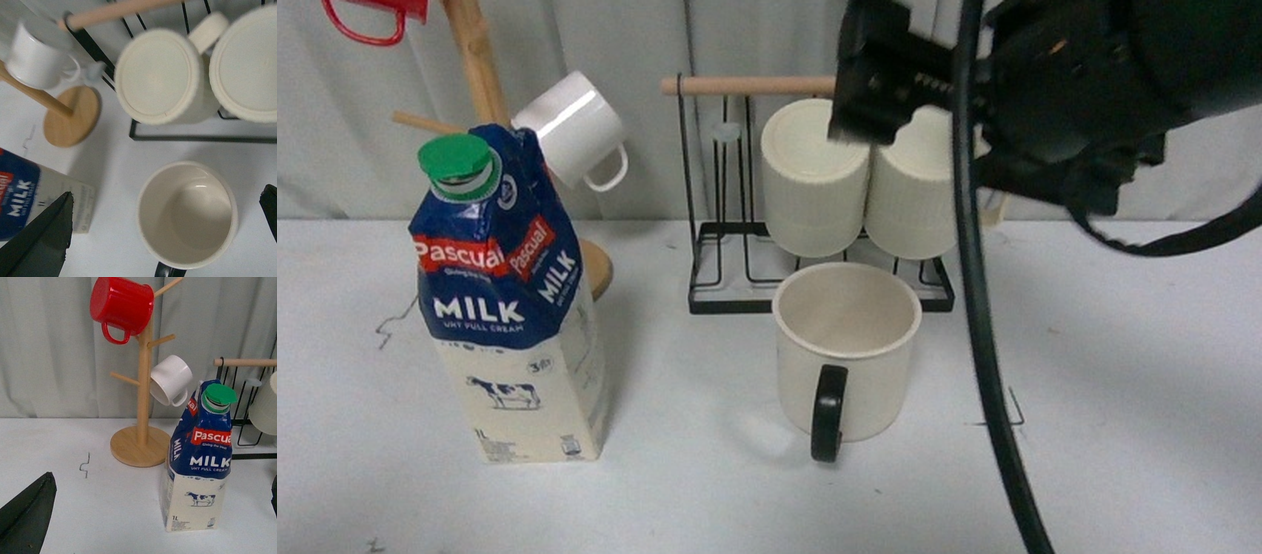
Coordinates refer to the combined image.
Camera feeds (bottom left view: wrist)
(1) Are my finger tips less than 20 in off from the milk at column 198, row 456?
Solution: Yep.
